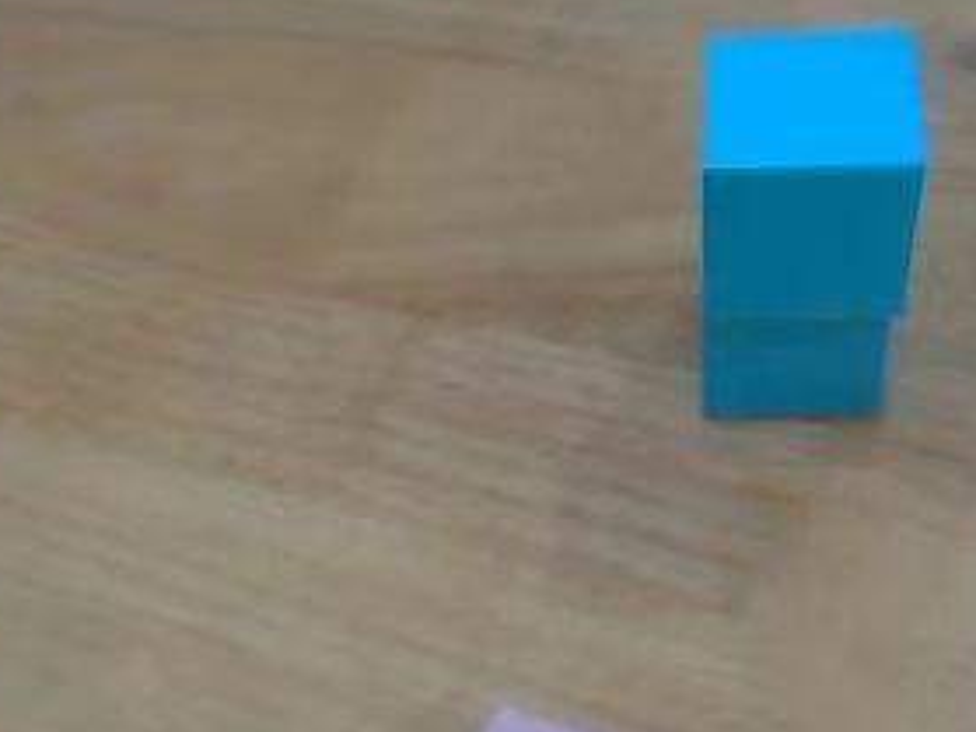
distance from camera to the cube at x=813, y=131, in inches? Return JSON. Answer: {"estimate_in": 7.5}
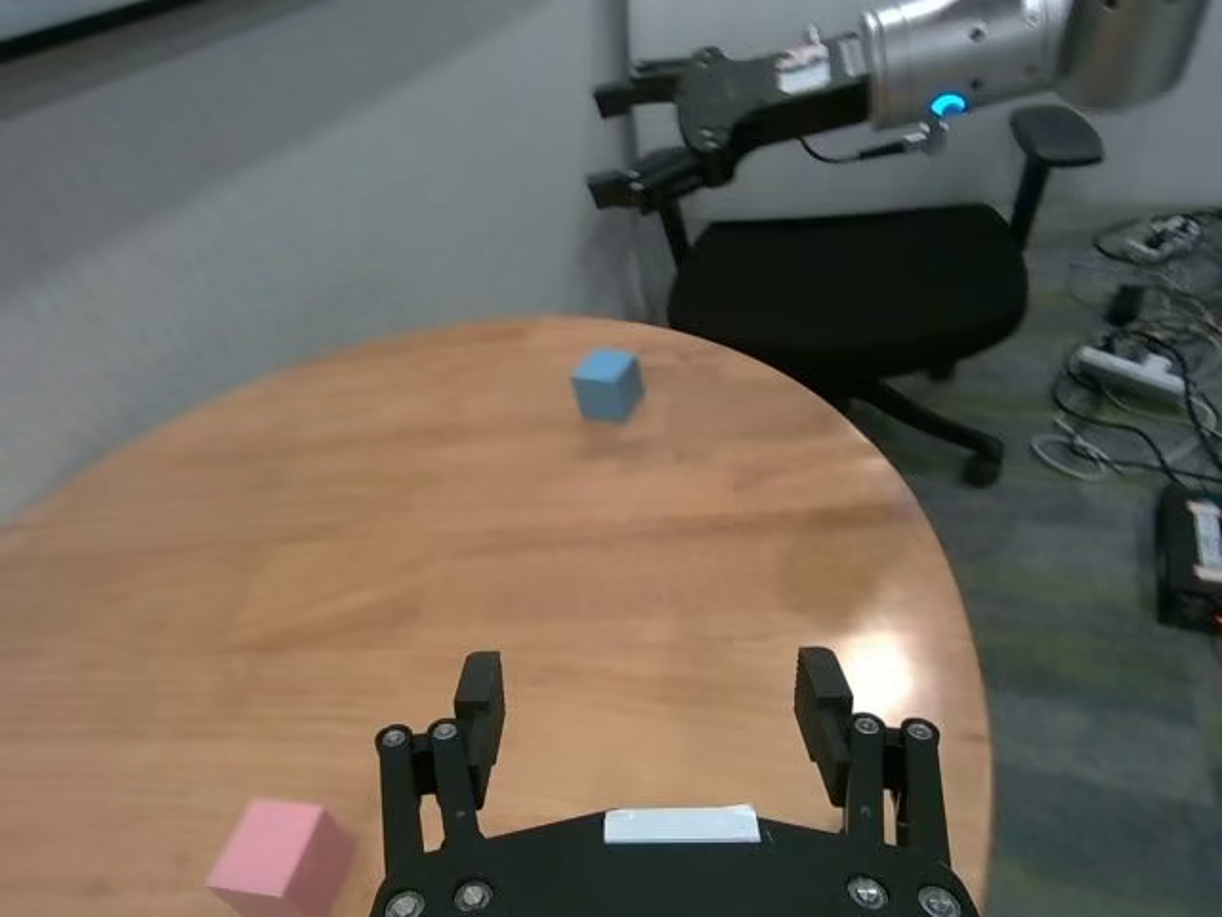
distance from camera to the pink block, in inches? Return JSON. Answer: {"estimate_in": 9.7}
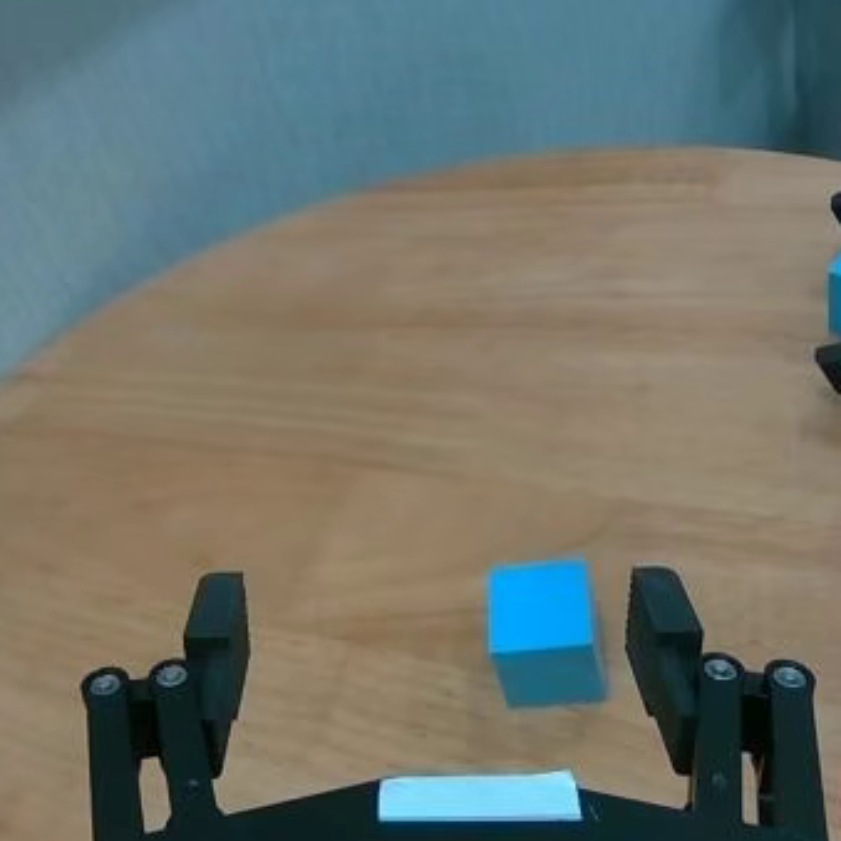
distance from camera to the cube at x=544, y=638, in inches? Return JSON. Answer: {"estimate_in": 10.9}
